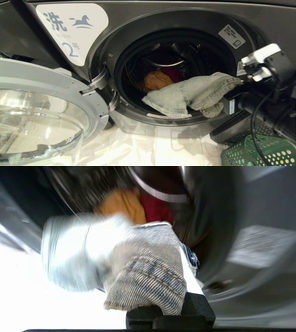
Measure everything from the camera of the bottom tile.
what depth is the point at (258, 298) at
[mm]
186 millimeters
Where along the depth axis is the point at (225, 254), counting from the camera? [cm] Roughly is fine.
19 centimeters
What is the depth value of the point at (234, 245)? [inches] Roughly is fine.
7 inches
